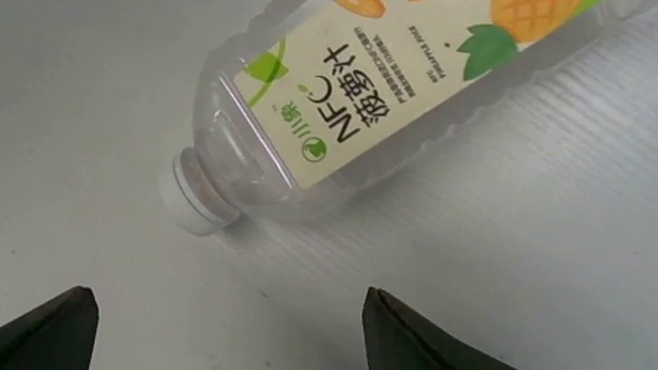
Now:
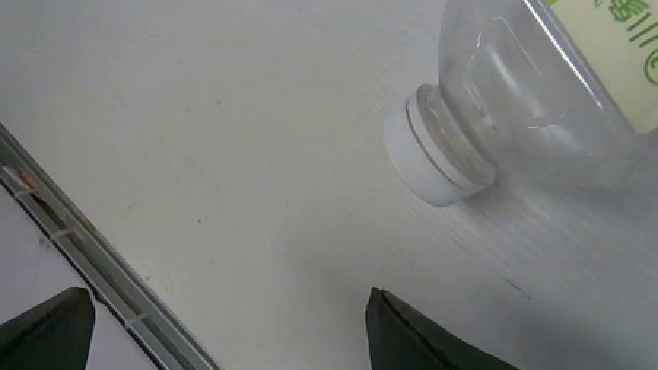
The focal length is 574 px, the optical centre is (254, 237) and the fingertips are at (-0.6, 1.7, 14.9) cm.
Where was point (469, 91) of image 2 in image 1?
[212, 155]
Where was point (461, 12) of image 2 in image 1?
[202, 103]
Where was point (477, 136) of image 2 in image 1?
[221, 187]
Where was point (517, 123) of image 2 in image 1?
[244, 179]
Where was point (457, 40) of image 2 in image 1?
[203, 120]
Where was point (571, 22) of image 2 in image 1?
[262, 119]
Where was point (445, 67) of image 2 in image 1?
[197, 138]
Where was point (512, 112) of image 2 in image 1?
[241, 172]
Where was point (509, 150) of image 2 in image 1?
[245, 197]
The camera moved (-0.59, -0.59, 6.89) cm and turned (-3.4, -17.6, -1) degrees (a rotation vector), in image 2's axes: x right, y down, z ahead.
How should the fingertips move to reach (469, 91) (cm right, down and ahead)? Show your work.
Same point in image 1: (212, 155)
Lens distortion: small
Without the rotation = (212, 155) rotated by (3.4, 17.6, 1) degrees = (393, 118)
Parallax in x = 393 - 469 = -76 px
Pixels from centre = 393 - 254 = 139 px
Depth = (focal length * move right - pixels from centre * move ahead) / parallax = (574 * (-0.59) - 139 * 6.89) / (-76) = (-338.66 - 957.71) / (-76) = -1296.37 / (-76) = 17.1 cm
Right of the camera = (x - centre x) * depth / focal length = (469 - 254) * 17.1 / 574 = 6.4 cm
Down from the camera = (y - centre y) * depth / focal length = (91 - 237) * 17.1 / 574 = -4.3 cm
From the fingertips = (right, down, depth) - fingertips = (6.4, -4.3, 17.1) - (-0.6, 1.7, 14.9) = (7.0, -6.0, 2.2) cm
Between the fingers? no
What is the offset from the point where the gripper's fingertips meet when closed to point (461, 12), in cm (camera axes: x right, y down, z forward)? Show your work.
Same point in image 1: (202, 103)
Lens distortion: small
Without the rotation = (202, 103) rotated by (3.4, 17.6, 1) degrees = (384, 64)
Parallax in x = 384 - 461 = -77 px
Pixels from centre = 384 - 254 = 130 px
Depth = (focal length * move right - pixels from centre * move ahead) / parallax = (574 * (-0.59) - 130 * 6.89) / (-77) = (-338.66 - 895.7) / (-77) = -1234.36 / (-77) = 16.0 cm
Right of the camera = (x - centre x) * depth / focal length = (461 - 254) * 16.0 / 574 = 5.8 cm
Down from the camera = (y - centre y) * depth / focal length = (12 - 237) * 16.0 / 574 = -6.3 cm
From the fingertips = (right, down, depth) - fingertips = (5.8, -6.3, 16.0) - (-0.6, 1.7, 14.9) = (6.4, -8.0, 1.1) cm
Between the fingers? no
